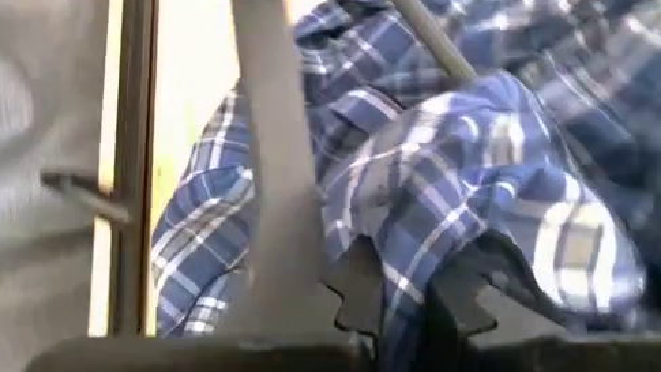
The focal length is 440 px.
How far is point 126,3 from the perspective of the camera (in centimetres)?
34.0

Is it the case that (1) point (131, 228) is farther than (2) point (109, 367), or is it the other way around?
(1) point (131, 228)

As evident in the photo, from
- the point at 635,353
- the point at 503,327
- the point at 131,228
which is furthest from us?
the point at 131,228

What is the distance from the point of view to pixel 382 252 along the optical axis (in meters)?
0.088

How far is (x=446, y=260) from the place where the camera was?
8.3cm

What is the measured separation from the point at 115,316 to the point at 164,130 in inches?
5.60

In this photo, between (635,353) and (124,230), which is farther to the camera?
(124,230)

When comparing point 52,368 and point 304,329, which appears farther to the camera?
point 304,329

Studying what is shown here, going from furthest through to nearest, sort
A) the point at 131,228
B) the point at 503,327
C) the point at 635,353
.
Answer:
the point at 131,228, the point at 503,327, the point at 635,353

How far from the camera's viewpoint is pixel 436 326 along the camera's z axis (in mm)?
69

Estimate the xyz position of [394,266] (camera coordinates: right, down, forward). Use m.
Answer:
(0.012, 0.016, 0.085)

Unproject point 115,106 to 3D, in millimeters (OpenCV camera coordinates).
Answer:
(-164, -61, 342)

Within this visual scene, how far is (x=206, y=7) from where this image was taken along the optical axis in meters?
0.357

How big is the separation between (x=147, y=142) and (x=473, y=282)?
1.057 feet

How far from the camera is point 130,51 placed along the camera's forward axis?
0.341m

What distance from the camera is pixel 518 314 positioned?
2.50 inches

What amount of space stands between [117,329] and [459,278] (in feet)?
1.063

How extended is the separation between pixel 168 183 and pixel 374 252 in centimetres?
28.9

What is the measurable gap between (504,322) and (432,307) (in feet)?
0.043

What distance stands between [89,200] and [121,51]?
0.116 metres

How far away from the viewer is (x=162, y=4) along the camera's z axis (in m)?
0.357

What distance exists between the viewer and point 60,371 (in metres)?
0.036

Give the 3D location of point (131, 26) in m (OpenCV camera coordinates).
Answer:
(-0.152, -0.123, 0.341)
